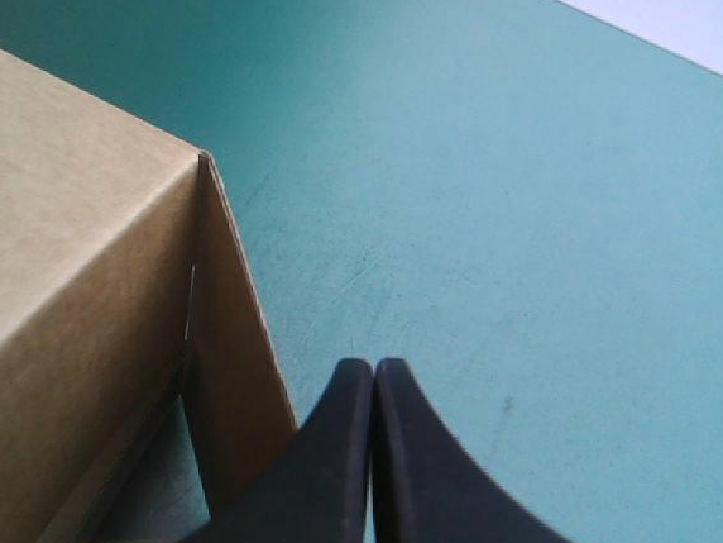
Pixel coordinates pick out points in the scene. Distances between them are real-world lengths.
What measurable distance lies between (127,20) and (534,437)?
369 mm

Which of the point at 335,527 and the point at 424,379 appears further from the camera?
the point at 424,379

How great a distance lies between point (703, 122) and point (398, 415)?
50.1 cm

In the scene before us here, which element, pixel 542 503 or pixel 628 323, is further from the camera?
pixel 628 323

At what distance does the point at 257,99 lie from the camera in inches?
16.27

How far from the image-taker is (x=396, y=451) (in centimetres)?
8.8

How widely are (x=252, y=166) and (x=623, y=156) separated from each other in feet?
0.90

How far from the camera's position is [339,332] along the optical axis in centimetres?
35.9

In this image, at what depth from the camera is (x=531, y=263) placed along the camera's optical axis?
0.41m

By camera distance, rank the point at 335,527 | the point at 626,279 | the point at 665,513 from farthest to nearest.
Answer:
the point at 626,279
the point at 665,513
the point at 335,527

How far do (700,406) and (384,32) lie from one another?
333mm

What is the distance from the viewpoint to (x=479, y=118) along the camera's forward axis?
44.9 centimetres

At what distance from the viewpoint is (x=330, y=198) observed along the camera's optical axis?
39.5cm

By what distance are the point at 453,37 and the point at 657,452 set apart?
0.32 metres

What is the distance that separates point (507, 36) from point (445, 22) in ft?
0.17

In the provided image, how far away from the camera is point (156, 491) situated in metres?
0.31

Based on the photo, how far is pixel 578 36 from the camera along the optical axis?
509 millimetres

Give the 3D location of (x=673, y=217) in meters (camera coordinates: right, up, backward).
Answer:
(0.223, 0.039, -0.448)

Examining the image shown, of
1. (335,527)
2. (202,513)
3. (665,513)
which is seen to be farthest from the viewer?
(665,513)

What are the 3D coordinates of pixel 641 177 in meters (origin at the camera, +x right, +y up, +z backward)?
(0.206, 0.069, -0.458)

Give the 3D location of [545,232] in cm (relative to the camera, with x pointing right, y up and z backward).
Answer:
(12.4, 2.6, -41.9)

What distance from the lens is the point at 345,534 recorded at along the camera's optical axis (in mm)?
67
